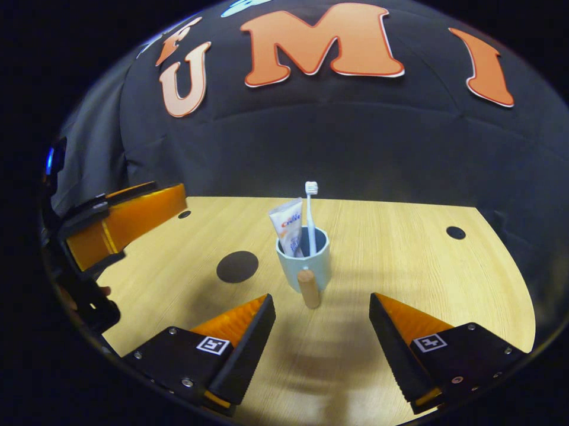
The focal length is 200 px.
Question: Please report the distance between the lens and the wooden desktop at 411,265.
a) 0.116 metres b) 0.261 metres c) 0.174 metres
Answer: b

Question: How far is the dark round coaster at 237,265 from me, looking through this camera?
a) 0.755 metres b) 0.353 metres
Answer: b

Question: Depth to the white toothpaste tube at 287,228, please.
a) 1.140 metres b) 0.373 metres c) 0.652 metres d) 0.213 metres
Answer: d

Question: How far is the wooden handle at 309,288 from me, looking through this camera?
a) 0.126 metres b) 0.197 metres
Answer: b

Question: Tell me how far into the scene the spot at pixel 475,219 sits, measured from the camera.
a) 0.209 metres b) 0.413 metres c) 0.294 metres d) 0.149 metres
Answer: c

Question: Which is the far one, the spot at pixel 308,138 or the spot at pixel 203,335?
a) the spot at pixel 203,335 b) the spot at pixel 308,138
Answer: b

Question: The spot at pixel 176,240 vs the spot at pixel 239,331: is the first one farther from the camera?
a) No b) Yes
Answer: b

